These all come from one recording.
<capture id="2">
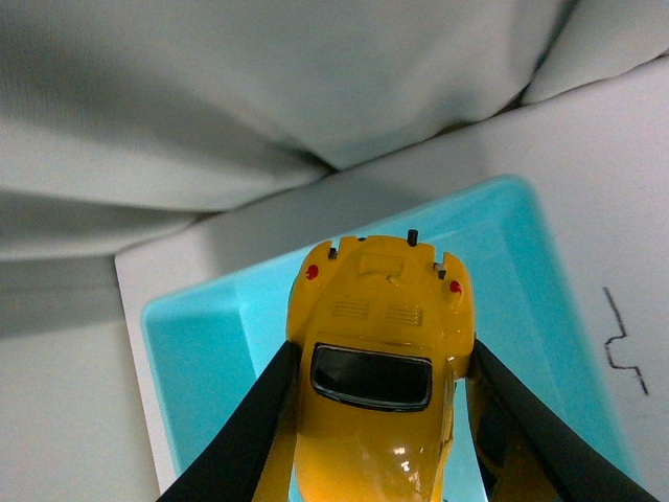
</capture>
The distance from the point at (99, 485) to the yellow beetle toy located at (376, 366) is 0.400 m.
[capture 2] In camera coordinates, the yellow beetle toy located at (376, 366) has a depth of 0.084 m.
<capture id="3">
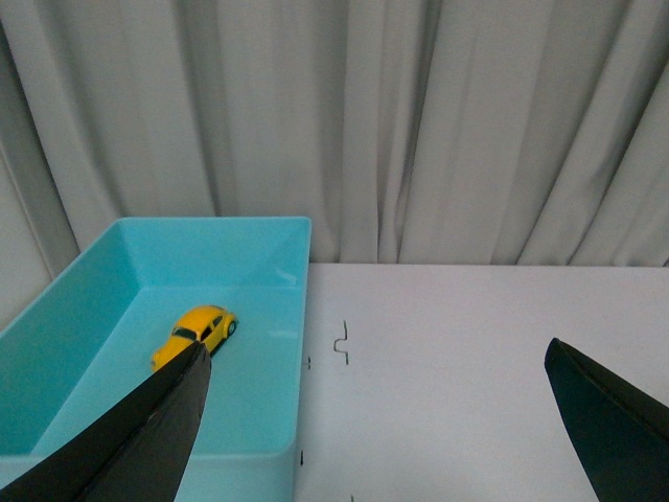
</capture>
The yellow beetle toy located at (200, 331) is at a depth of 0.406 m.
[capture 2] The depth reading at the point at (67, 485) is 0.347 m.
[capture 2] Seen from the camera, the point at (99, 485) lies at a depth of 0.367 m.
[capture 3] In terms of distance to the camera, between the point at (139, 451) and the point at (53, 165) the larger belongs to the point at (53, 165).
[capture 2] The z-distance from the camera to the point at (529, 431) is 0.069 m.
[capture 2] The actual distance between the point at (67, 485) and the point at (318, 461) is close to 0.372 m.
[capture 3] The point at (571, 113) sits 0.447 m from the camera.
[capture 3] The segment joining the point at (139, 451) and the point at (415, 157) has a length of 0.438 m.
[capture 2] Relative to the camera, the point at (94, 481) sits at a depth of 0.364 m.
